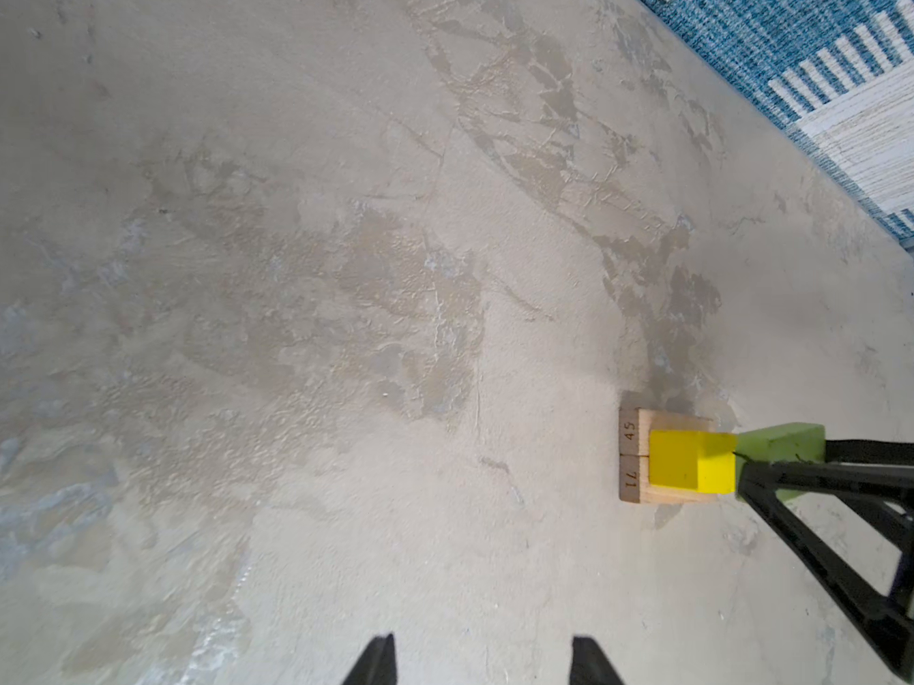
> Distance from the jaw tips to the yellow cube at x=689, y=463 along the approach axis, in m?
0.129 meters.
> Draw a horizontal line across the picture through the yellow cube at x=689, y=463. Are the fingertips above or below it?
Below.
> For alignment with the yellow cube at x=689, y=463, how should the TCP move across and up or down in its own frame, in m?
Right by 0.110 meters, down by 0.065 meters.
